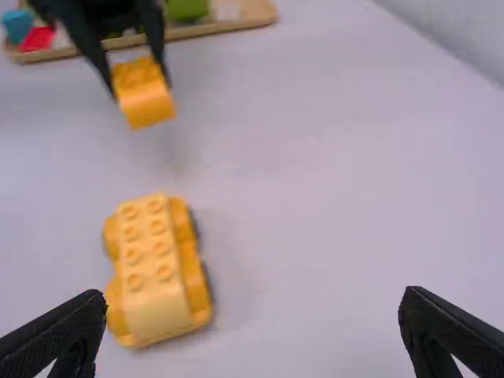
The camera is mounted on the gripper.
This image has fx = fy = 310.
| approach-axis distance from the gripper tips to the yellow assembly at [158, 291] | 5.8 cm |
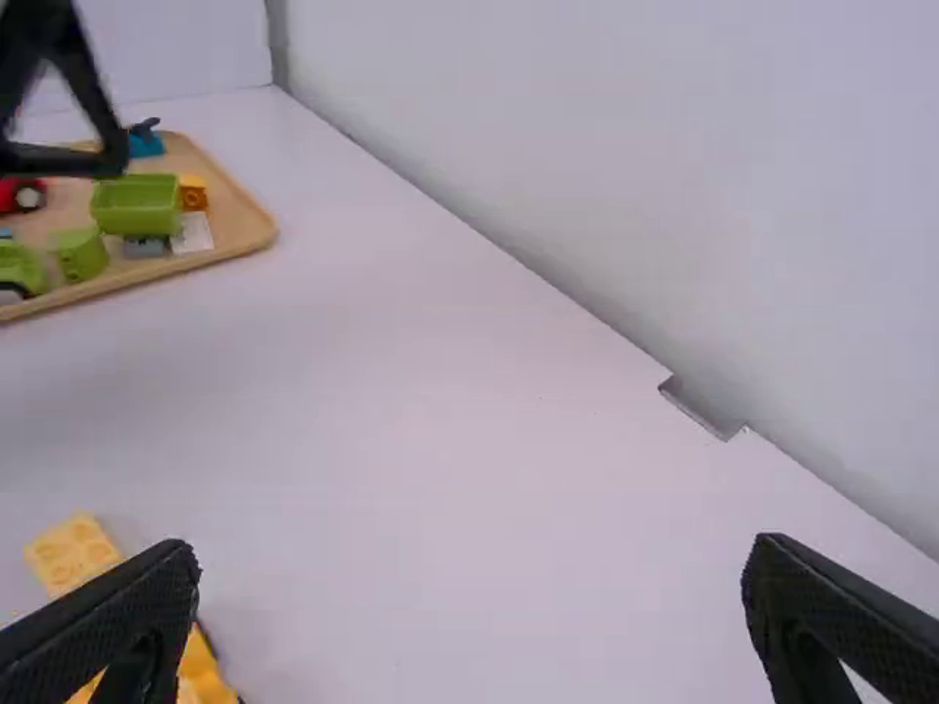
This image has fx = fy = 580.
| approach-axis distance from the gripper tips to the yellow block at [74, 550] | 14.5 cm |
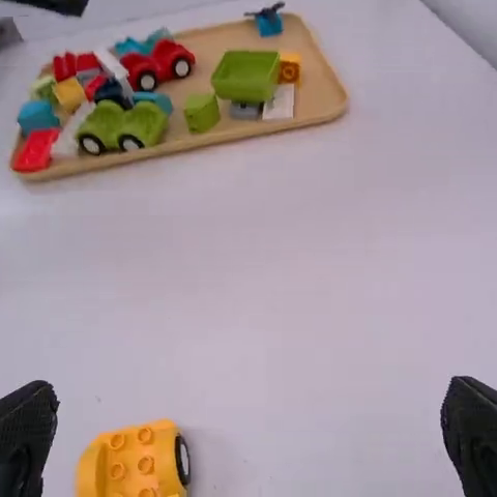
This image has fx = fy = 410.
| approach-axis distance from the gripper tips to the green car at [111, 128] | 37.2 cm |
